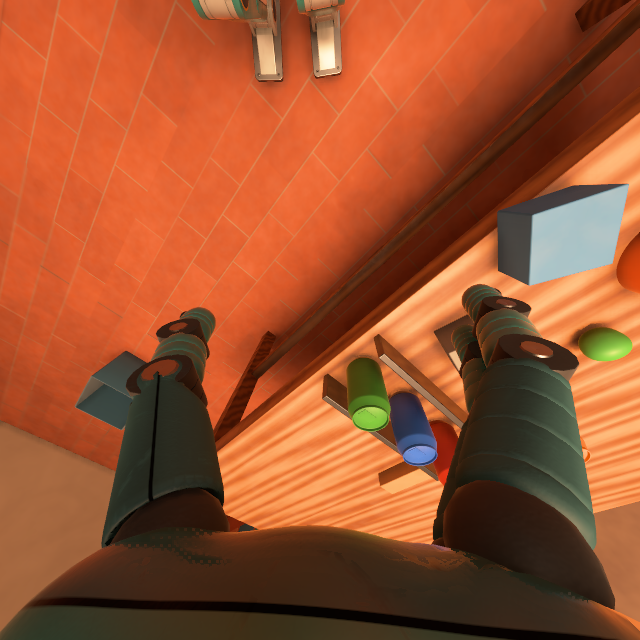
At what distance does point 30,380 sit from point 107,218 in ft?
5.046

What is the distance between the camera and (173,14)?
771mm

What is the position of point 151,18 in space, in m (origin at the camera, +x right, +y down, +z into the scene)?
(-0.565, -1.011, 0.779)

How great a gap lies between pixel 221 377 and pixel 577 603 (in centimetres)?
170.0

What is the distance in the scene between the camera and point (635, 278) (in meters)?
0.290

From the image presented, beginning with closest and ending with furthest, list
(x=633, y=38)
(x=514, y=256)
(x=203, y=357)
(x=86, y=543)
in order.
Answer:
(x=203, y=357), (x=514, y=256), (x=633, y=38), (x=86, y=543)

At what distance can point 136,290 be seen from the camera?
4.179ft

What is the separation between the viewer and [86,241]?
1.161 m

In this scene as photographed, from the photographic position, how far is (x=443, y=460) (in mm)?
396

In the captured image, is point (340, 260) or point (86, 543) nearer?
point (340, 260)

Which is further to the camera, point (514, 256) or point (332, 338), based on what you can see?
point (332, 338)

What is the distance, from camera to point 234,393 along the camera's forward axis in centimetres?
94.3

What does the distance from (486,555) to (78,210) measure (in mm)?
1662

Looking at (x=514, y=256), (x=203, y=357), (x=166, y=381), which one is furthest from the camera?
(x=514, y=256)

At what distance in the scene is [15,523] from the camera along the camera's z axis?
169.1 cm

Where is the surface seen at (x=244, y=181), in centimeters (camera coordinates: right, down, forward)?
(-32.1, -59.0, 99.0)

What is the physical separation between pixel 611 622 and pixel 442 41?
4.108ft

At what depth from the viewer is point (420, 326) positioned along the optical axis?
0.367 meters

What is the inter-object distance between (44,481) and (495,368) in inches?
126.53

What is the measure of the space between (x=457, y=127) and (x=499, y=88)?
0.153 m

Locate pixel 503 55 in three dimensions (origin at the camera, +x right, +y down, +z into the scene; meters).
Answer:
(0.605, -0.872, 0.766)

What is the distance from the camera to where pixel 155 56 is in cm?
82.3

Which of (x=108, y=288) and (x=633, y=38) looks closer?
(x=633, y=38)
